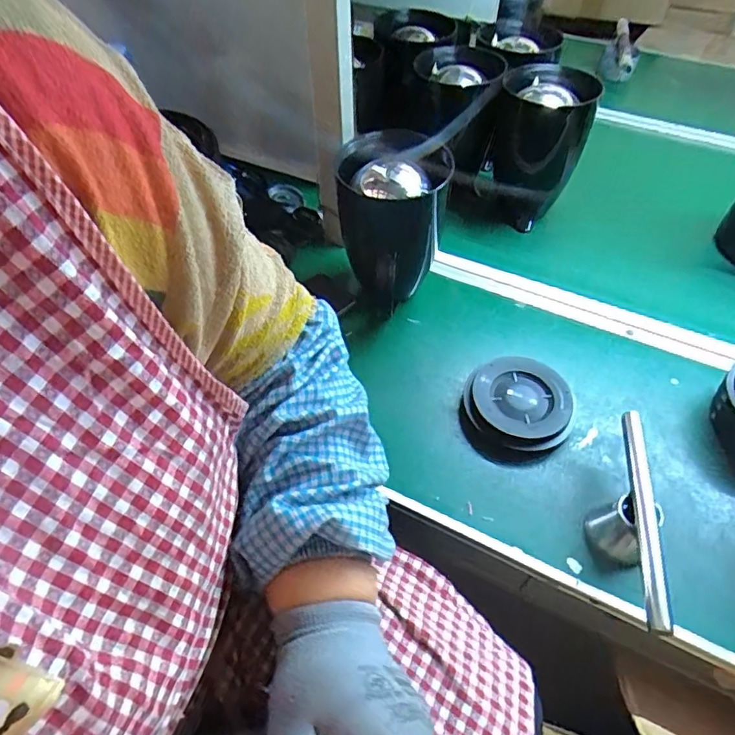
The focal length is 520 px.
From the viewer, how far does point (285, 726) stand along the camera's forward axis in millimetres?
240

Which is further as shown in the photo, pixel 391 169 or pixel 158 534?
pixel 391 169

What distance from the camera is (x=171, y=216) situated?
0.791 feet

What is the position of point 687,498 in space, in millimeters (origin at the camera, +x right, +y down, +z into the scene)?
(324, 133, 525)

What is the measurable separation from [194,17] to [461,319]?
1.813 feet

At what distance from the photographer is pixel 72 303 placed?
191 millimetres

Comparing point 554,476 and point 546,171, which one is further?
point 546,171

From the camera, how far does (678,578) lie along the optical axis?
19.03 inches

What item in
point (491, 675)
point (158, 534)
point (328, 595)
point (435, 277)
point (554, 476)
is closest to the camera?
point (158, 534)

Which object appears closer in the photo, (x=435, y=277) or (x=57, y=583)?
(x=57, y=583)

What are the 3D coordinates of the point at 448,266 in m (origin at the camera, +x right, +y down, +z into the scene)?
(0.113, -0.140, 0.722)

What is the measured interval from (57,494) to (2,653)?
54 mm

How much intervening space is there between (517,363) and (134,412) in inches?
18.24

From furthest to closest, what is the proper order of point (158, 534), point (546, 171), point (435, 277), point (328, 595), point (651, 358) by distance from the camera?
1. point (546, 171)
2. point (435, 277)
3. point (651, 358)
4. point (328, 595)
5. point (158, 534)

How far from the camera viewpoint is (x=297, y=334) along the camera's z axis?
345mm

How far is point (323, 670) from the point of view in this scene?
0.255m

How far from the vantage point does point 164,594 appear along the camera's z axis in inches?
9.27

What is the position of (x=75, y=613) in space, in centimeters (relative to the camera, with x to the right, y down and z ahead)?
(-11.5, 9.6, 20.3)

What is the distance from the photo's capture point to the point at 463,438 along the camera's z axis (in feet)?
1.867

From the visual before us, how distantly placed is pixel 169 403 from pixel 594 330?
22.60 inches

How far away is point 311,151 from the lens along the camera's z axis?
70.3 cm

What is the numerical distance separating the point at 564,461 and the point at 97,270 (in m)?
0.493

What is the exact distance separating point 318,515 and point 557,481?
1.121ft
